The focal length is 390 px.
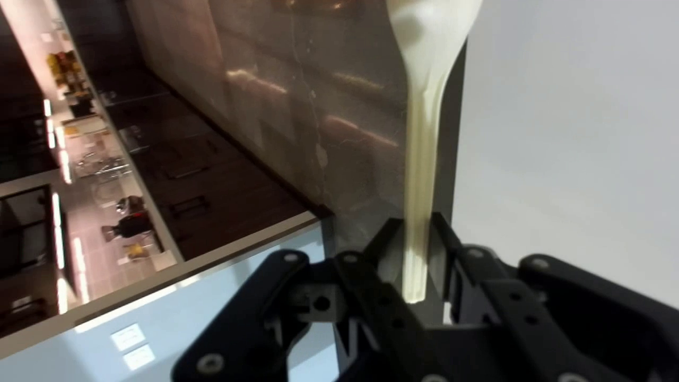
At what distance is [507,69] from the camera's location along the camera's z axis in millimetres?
228

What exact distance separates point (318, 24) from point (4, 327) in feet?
7.614

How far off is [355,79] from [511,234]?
58.99 inches

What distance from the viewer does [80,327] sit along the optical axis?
5.666 feet

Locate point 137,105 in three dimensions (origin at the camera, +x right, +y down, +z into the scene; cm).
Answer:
(-242.8, -104.3, 461.6)

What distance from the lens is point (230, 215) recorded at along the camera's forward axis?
2399 millimetres

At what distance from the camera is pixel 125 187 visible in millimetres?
3928

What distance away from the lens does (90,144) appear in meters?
4.952

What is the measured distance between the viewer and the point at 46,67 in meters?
6.085

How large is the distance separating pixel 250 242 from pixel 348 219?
55.2 centimetres

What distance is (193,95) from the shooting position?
13.879 ft

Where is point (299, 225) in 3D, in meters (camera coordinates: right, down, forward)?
(-0.244, 0.187, 2.231)

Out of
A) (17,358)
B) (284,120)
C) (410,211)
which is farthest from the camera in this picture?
(284,120)

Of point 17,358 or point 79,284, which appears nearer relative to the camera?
point 17,358

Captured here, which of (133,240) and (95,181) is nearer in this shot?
(133,240)

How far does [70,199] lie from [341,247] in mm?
3054

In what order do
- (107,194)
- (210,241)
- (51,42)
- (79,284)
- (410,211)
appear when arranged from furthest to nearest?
(51,42), (107,194), (79,284), (210,241), (410,211)

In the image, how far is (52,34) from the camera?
5.811 meters

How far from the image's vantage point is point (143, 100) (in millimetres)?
4770

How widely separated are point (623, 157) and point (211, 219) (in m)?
2.382

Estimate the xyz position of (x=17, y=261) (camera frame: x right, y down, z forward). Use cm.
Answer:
(-259.0, 54.8, 310.9)

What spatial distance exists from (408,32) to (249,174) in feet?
9.285
